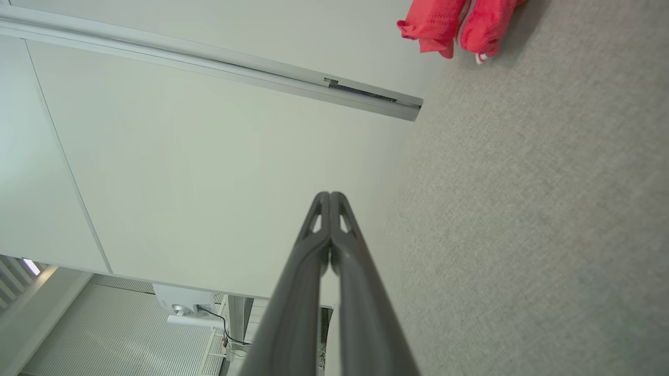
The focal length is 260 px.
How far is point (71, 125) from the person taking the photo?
71.9cm

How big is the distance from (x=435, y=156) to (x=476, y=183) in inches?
3.39

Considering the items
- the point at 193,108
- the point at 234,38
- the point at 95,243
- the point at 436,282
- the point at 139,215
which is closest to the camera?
the point at 436,282

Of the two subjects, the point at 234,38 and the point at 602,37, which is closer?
the point at 602,37

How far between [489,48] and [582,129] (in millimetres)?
91

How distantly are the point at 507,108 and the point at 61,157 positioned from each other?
1170 mm

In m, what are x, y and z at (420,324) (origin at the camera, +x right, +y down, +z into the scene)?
(0.088, 0.142, 0.252)

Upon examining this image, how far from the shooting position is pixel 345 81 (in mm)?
640

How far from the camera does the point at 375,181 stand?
820 mm

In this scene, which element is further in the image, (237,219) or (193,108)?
(237,219)

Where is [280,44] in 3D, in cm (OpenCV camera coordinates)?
(-12.0, -32.5, 59.1)

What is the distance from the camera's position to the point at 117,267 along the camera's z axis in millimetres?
1115

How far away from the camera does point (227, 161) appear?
783 mm

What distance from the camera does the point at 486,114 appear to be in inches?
8.58

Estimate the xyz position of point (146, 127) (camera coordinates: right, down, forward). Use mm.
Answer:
(-536, -162, 721)

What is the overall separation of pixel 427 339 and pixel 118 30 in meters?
0.851

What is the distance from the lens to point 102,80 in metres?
0.644

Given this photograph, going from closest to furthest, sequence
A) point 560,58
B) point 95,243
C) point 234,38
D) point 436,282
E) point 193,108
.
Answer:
point 560,58
point 436,282
point 234,38
point 193,108
point 95,243

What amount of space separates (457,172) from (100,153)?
999 millimetres

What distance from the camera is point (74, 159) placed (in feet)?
2.581

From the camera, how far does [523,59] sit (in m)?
0.188

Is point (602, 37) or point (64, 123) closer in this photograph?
point (602, 37)

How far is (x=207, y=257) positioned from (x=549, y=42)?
118.5cm
